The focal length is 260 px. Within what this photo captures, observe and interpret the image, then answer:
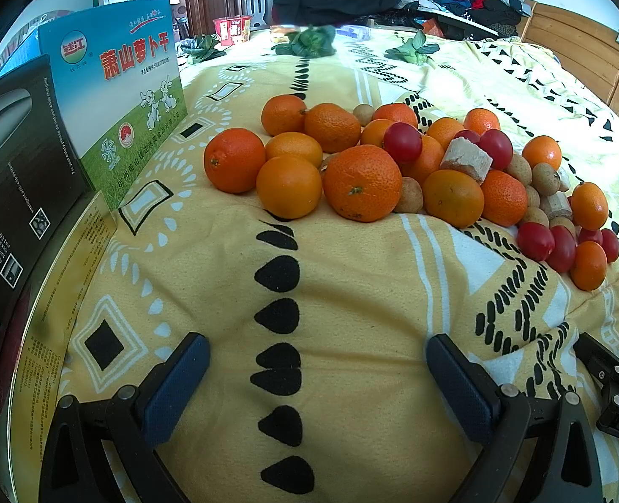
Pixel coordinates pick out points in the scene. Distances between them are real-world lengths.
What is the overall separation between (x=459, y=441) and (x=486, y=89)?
523 millimetres

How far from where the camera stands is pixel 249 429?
0.069 m

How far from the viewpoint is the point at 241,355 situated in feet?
0.282

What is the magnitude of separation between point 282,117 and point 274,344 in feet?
0.526

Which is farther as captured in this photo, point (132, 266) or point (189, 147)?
point (189, 147)

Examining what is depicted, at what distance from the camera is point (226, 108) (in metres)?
0.220

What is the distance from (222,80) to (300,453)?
0.387 metres

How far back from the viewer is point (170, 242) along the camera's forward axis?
118 millimetres

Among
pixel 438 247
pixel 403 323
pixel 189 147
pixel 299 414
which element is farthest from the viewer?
pixel 189 147

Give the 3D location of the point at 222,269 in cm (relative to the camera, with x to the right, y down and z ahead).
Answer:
(-3.6, 0.7, 10.4)

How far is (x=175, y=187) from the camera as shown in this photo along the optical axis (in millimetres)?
146

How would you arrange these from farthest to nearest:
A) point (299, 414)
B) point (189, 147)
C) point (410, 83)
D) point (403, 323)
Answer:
1. point (410, 83)
2. point (189, 147)
3. point (403, 323)
4. point (299, 414)

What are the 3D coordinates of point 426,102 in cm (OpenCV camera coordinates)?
(11.8, -15.5, 21.6)

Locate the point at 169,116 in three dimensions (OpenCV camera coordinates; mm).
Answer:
(-142, -138, 210)

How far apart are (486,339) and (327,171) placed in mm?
113

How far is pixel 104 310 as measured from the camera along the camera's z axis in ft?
0.307

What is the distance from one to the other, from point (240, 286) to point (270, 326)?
0.020 meters

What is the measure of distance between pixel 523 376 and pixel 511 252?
0.082 m

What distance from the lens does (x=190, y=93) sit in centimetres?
27.9

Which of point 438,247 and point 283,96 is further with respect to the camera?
point 283,96

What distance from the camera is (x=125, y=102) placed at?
13.8cm

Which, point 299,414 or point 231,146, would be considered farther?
point 231,146

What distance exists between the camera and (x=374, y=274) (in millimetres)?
108
